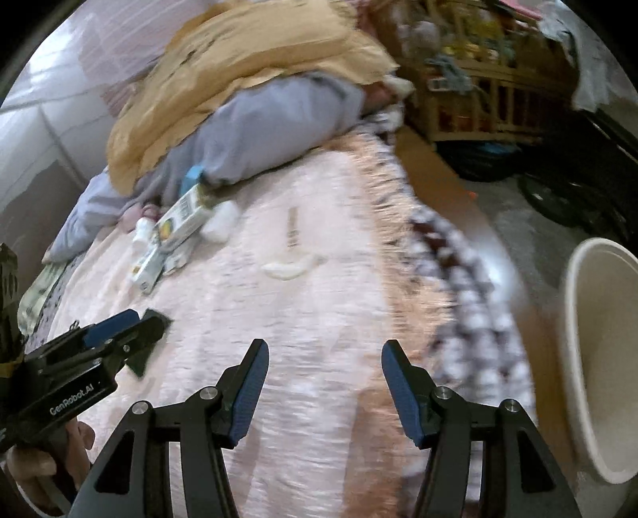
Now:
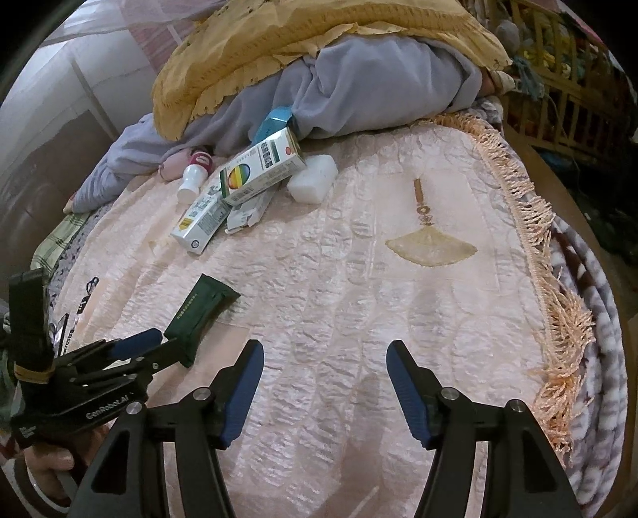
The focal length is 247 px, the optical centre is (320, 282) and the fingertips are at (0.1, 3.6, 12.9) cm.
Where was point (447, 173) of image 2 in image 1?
[318, 196]
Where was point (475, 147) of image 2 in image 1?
[348, 164]
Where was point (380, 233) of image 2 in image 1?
[259, 259]
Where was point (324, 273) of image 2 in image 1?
[221, 296]
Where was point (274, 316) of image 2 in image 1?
[190, 332]
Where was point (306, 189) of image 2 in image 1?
[210, 234]
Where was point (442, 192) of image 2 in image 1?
[311, 214]
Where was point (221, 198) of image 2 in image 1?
[159, 247]
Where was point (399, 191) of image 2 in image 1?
[279, 221]
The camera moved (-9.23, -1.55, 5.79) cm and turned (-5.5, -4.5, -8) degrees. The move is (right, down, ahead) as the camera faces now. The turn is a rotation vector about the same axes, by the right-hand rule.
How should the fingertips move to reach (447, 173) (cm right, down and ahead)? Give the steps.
Match in image 1: (318, 196)
Lens distortion: too large to triangulate
Depth ≈ 20.6 cm
Right of the camera ≈ 12.6 cm
Down from the camera ≈ -10.9 cm
Offset = (right, down, depth) - fingertips = (12.6, -10.9, 20.6) - (0.1, 3.6, 12.9) = (12.5, -14.5, 7.7) cm
Between the fingers? no
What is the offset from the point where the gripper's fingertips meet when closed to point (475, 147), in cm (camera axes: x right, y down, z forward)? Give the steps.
Match in image 1: (348, 164)
Lens distortion: too large to triangulate
Depth ≈ 20.1 cm
Right of the camera ≈ 17.1 cm
Down from the camera ≈ -14.9 cm
Offset = (right, down, depth) - fingertips = (17.1, -14.9, 20.1) - (0.1, 3.6, 12.9) = (17.0, -18.5, 7.2) cm
Between the fingers? no
